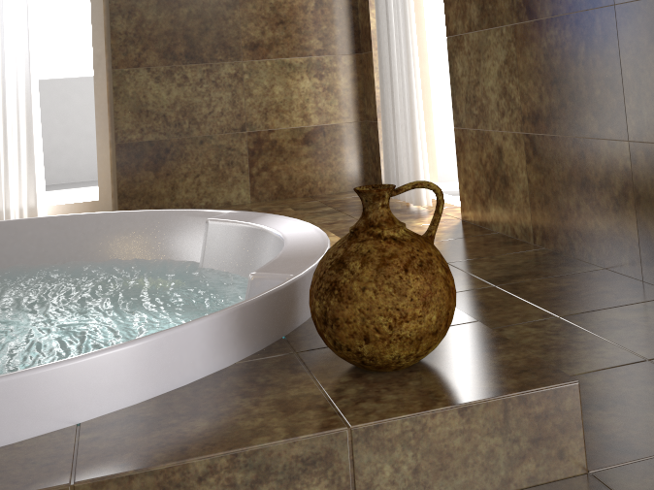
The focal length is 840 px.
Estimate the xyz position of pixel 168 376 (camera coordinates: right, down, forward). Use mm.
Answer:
(-235, 186, 1372)

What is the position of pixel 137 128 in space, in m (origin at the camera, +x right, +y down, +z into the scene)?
(-0.93, -0.56, 4.15)

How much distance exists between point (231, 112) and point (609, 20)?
2460 millimetres

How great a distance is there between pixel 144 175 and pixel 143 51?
599 mm

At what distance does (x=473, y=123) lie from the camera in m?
3.09

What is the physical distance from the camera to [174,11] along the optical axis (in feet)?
13.4

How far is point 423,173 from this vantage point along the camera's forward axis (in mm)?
3576

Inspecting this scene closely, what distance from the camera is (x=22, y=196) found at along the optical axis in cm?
405

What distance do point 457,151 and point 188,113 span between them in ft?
5.04

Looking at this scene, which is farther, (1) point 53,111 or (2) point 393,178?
(1) point 53,111

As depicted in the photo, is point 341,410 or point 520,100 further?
point 520,100

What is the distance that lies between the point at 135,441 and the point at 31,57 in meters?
3.20

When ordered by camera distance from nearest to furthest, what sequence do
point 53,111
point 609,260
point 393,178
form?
1. point 609,260
2. point 393,178
3. point 53,111

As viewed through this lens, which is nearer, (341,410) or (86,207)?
(341,410)

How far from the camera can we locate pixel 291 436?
1169 mm

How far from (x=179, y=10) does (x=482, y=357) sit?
3175 mm

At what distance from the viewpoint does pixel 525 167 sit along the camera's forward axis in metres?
2.74

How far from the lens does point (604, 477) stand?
126 centimetres

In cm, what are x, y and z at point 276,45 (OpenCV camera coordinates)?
(-27, -100, 425)

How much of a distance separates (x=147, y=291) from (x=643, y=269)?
126cm

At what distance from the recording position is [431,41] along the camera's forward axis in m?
4.13

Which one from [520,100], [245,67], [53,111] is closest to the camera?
[520,100]

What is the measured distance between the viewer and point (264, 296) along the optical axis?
153cm
